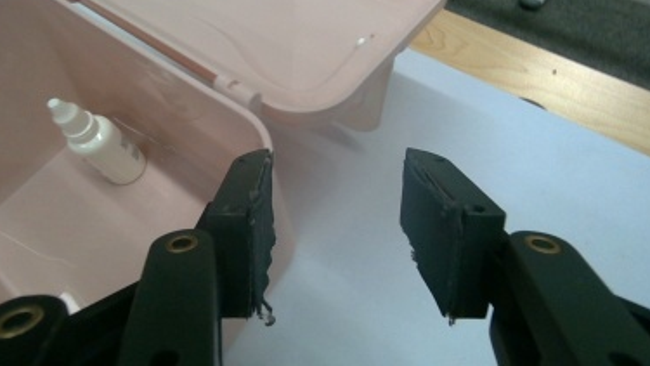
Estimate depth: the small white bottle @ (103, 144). 24.2 centimetres.
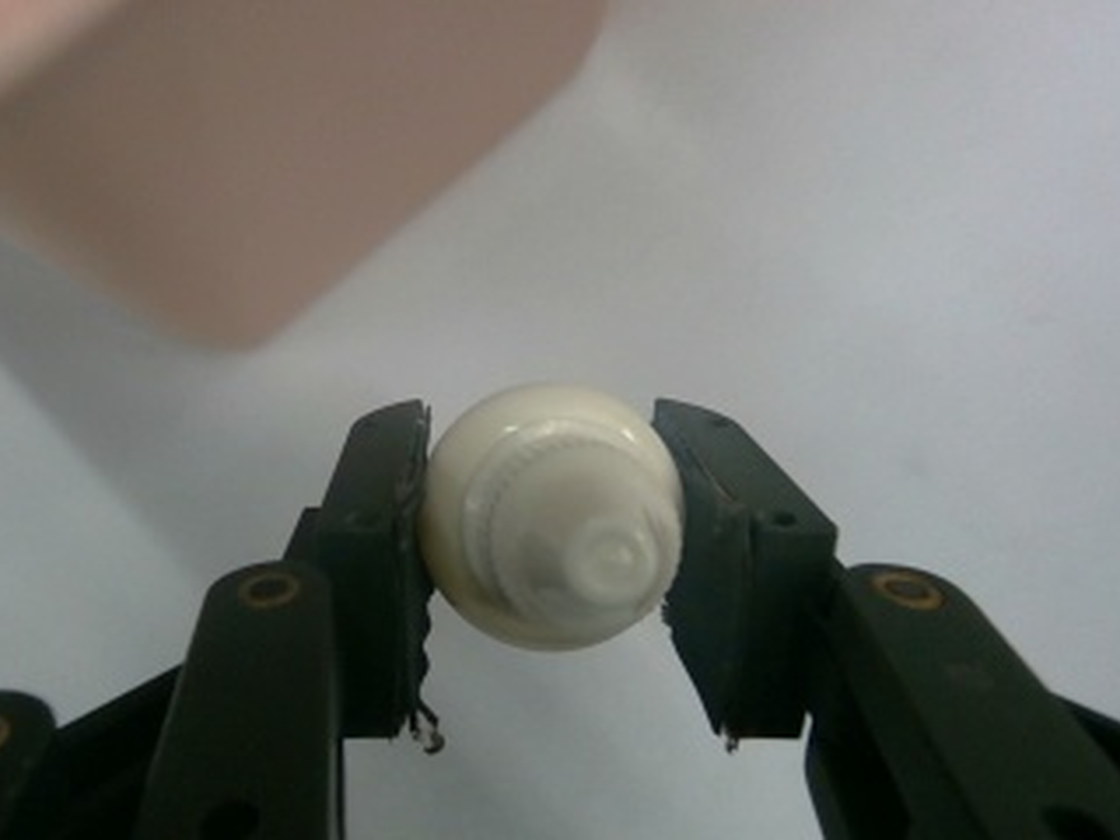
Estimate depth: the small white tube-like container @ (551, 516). 7.9 centimetres.
